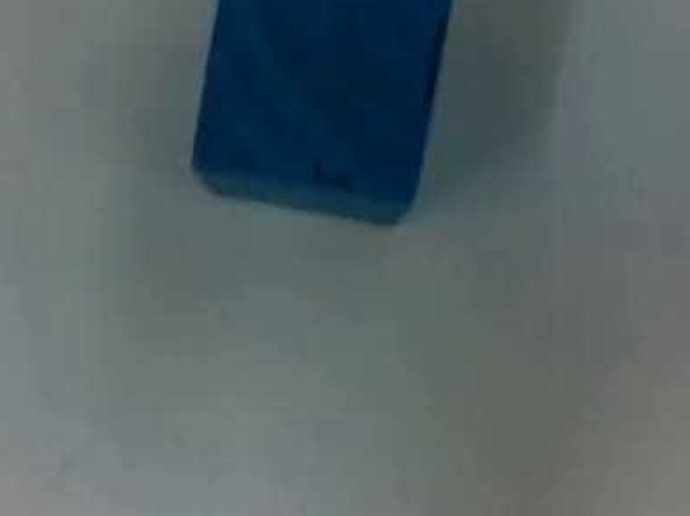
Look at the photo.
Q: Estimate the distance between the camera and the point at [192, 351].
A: Its depth is about 276 millimeters.
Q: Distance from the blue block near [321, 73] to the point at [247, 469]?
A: It's about 105 millimeters.
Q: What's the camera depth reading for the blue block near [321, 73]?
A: About 228 millimeters from the camera.
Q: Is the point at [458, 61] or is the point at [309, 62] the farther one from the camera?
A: The point at [458, 61] is the farther one.
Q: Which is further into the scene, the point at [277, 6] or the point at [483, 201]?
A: The point at [483, 201].
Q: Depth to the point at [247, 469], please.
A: The depth is 274 millimeters.
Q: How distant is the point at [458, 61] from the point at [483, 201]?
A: Approximately 37 millimeters.
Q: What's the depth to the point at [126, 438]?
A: It's roughly 273 millimeters from the lens.
